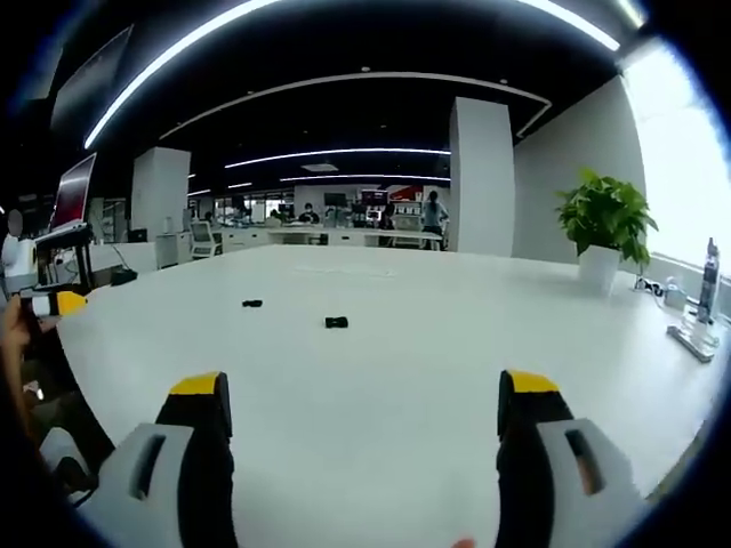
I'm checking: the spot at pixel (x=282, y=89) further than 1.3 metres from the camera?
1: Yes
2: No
1

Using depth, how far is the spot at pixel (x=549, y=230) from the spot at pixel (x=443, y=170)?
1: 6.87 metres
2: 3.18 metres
2

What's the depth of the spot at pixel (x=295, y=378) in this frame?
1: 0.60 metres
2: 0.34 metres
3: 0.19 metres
3

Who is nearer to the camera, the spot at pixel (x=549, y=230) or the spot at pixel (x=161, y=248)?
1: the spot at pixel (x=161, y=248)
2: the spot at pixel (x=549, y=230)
2

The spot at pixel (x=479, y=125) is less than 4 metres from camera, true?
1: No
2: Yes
2

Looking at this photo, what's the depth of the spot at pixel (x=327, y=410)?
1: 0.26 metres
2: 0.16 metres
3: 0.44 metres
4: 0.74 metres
2

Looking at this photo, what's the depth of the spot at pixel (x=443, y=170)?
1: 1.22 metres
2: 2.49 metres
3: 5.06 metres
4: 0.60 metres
3

